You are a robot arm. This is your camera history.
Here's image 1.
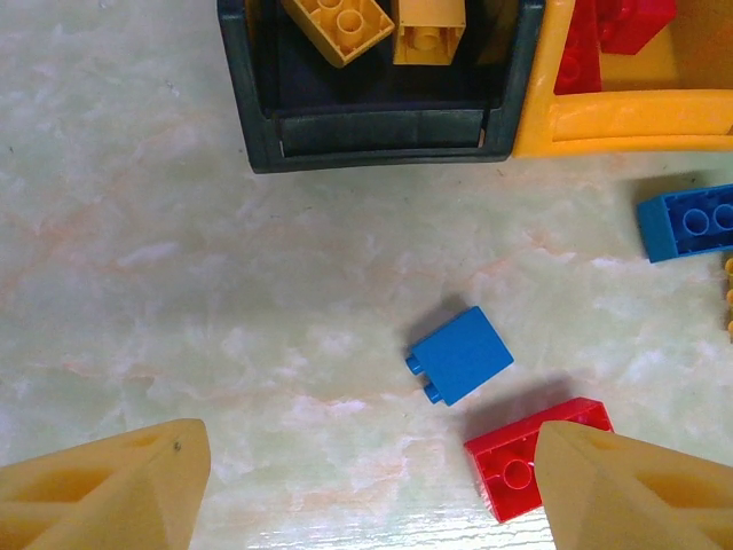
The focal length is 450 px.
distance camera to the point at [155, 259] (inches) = 8.8
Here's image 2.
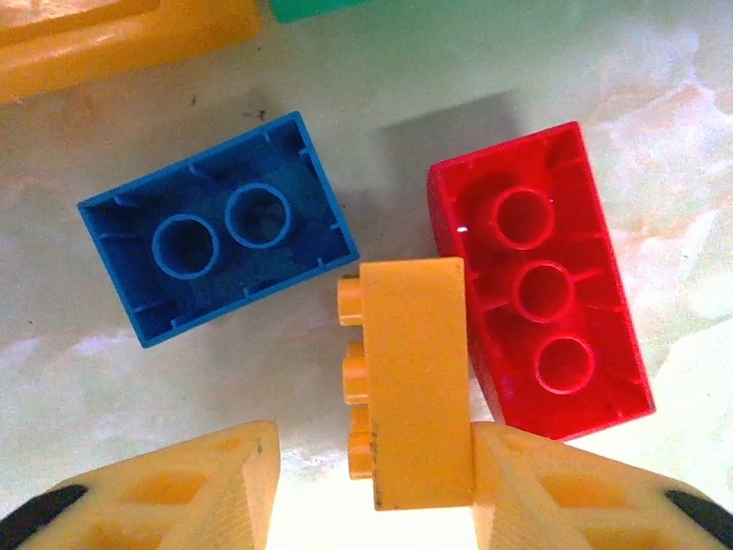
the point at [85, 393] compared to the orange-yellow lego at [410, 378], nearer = orange-yellow lego at [410, 378]
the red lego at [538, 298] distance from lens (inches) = 3.8
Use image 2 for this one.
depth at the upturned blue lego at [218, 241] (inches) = 3.6
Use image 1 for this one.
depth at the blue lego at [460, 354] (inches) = 8.3
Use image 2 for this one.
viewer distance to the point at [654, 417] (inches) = 4.7
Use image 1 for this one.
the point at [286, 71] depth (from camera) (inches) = 9.3
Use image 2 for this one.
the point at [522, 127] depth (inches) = 4.5
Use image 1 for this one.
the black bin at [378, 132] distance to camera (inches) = 7.8
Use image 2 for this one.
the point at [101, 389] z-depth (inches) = 4.5
